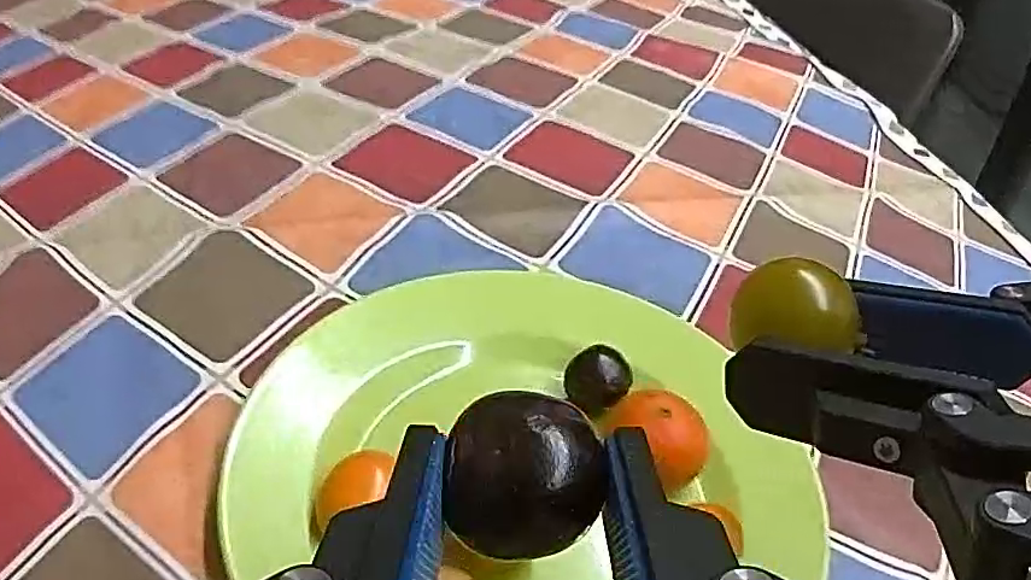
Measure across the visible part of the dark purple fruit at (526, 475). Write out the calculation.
Real size: about 2.7 cm
Edges: (526, 392), (526, 558)
Apparent size = 558 - 392 = 166 px
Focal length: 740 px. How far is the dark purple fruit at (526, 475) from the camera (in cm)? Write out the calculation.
Distance from the camera = focal length * real size / apparent size = 740 * 2.7 / 166 = 12.0 cm
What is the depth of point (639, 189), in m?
0.45
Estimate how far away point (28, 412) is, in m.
0.26
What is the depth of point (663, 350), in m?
0.32
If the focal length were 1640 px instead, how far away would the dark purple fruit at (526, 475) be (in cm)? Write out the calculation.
Distance from the camera = focal length * real size / apparent size = 1640 * 2.7 / 166 = 26.7 cm
